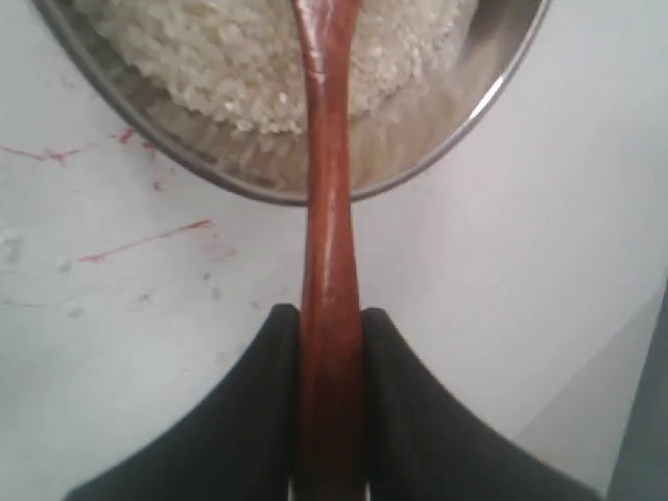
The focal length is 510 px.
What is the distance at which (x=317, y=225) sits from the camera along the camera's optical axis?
10.2 centimetres

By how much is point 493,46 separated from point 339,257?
97 millimetres

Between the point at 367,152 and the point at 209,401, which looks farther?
the point at 367,152

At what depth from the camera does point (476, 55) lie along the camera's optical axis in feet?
0.526

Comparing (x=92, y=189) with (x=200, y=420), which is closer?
(x=200, y=420)

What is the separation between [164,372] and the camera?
0.215 m

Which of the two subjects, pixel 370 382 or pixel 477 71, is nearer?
pixel 370 382

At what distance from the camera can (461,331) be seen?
0.354 metres

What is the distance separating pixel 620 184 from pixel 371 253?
26.9cm

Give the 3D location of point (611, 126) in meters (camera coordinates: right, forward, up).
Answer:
(0.201, 0.375, 0.073)

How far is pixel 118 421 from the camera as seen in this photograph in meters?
0.211

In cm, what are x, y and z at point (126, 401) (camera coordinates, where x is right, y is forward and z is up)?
(-8.3, 21.0, -7.0)

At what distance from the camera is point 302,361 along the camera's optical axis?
0.099 meters

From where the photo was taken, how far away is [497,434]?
0.072 metres

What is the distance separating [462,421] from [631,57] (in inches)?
14.48

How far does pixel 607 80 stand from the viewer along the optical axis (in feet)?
1.144

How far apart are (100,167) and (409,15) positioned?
0.108 metres

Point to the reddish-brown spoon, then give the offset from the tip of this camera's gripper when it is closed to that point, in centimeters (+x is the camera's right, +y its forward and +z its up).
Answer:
[327, 210], offset (-0.1, -1.8, 3.5)
